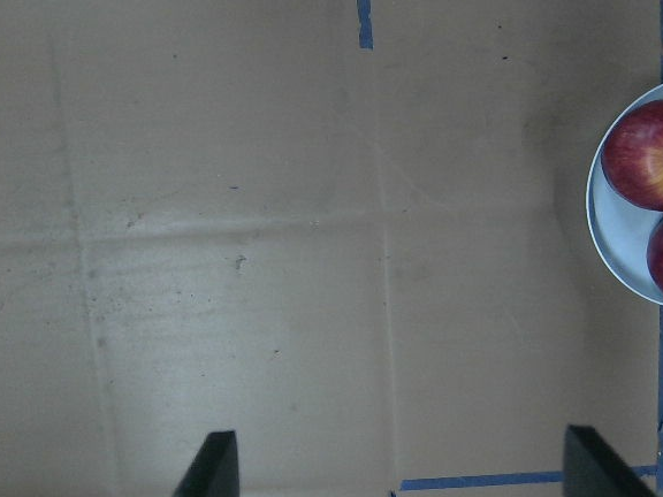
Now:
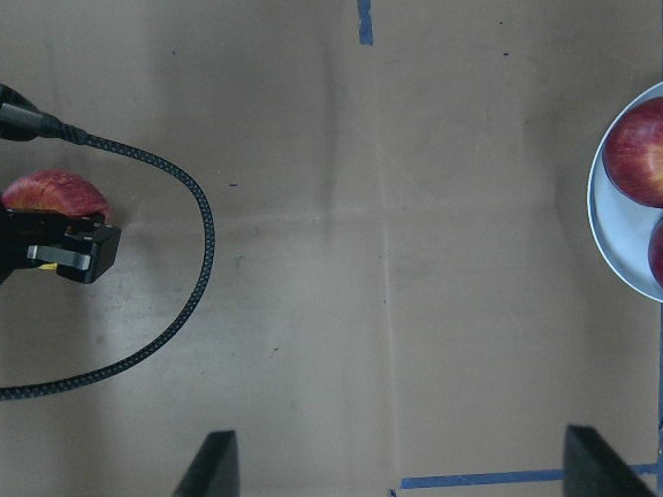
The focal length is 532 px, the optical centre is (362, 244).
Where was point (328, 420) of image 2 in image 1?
[328, 422]
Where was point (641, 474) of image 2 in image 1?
[641, 476]
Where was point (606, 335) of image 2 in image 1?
[605, 337]
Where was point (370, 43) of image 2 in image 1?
[369, 46]
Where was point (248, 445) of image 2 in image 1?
[248, 447]
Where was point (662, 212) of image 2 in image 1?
[660, 214]
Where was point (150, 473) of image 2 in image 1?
[150, 475]
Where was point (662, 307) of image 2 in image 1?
[661, 309]
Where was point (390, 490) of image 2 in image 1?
[390, 492]
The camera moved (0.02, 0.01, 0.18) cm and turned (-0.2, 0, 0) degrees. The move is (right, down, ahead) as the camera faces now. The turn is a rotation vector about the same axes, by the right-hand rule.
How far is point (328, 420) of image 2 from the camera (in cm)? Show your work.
Match in image 1: (328, 422)
Lens distortion: small
Without the rotation = (328, 422) rotated by (0.2, 0, 0) degrees = (328, 420)
Shift in x = 328 − 328 = 0 px, too small to triangulate
Depth ≈ 45.9 cm
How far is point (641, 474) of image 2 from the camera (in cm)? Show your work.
Match in image 1: (641, 476)
Lens distortion: small
Without the rotation = (641, 476) rotated by (0.2, 0, 0) degrees = (641, 474)
Shift in x = 641 − 641 = 0 px, too small to triangulate
Depth ≈ 46.4 cm
